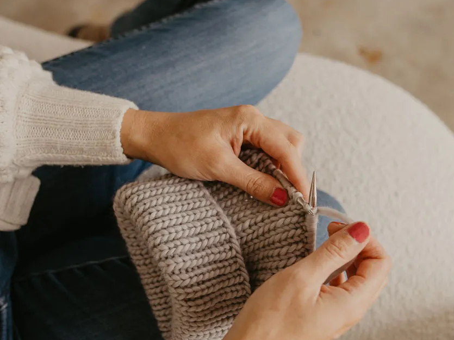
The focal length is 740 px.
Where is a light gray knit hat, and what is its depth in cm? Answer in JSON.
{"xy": [208, 250], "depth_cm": 66.7}
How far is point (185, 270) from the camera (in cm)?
65.8
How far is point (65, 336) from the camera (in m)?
0.75
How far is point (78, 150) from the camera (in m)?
0.74
